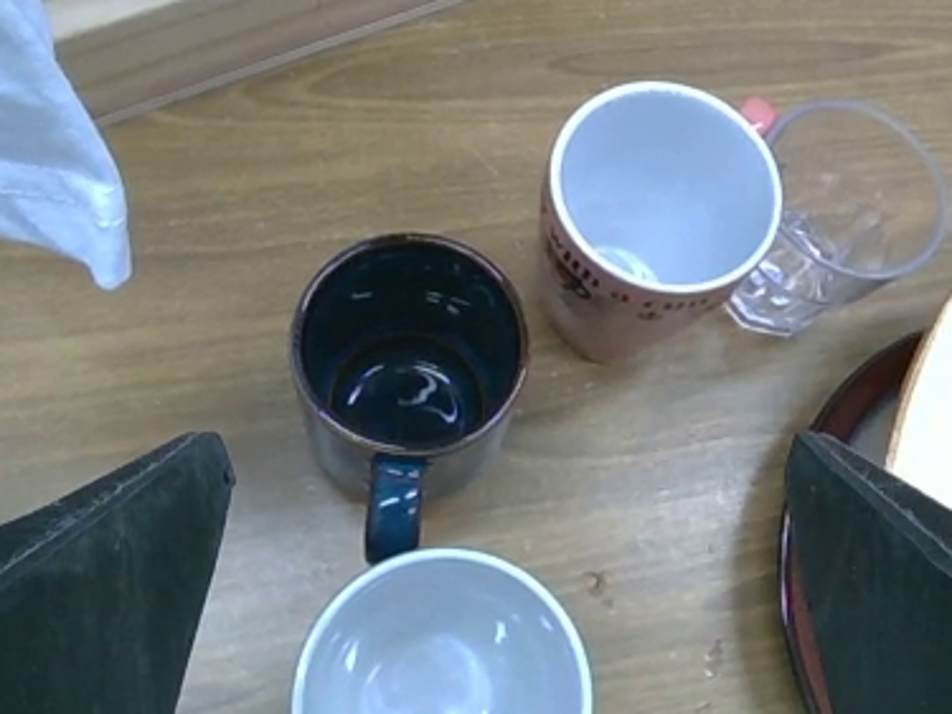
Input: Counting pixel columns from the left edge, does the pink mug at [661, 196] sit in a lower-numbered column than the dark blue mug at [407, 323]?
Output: no
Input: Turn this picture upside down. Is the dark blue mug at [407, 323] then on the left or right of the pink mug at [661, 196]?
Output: right
